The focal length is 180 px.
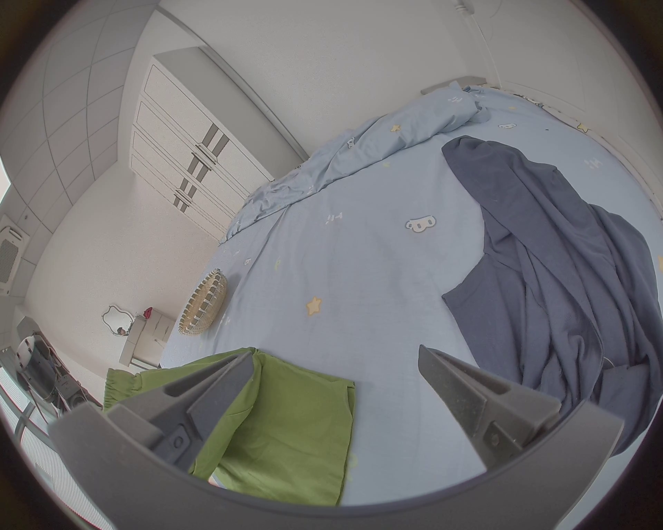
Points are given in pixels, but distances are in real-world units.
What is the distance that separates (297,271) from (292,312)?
106 mm

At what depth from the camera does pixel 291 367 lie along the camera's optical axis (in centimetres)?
25.7

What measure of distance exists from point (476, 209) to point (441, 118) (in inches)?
14.73

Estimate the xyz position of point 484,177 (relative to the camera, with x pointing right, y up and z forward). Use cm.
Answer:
(25.8, 14.8, 22.3)

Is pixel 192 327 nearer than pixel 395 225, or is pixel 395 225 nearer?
pixel 395 225

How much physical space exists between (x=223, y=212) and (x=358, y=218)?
75.57 inches

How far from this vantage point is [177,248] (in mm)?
2401

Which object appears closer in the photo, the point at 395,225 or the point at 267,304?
the point at 395,225

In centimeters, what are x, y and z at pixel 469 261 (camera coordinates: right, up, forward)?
(18.2, 0.5, 20.0)

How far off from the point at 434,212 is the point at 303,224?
1.217 ft

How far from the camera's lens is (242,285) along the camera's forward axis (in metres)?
0.55

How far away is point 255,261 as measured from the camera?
59.6cm

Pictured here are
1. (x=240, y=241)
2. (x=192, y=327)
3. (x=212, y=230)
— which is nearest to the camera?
(x=192, y=327)

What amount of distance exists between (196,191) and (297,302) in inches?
78.39

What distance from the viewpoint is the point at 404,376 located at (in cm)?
17.3

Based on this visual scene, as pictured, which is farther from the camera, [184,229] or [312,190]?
[184,229]

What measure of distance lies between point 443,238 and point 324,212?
344mm

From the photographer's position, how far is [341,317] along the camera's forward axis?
27.1 centimetres

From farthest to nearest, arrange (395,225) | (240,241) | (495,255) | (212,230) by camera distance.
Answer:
1. (212,230)
2. (240,241)
3. (395,225)
4. (495,255)

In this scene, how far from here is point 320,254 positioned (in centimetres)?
39.8

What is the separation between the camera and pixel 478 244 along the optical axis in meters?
0.20

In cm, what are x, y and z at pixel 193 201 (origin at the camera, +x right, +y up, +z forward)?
(-157.4, 73.2, 167.9)

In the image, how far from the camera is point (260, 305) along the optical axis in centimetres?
42.0
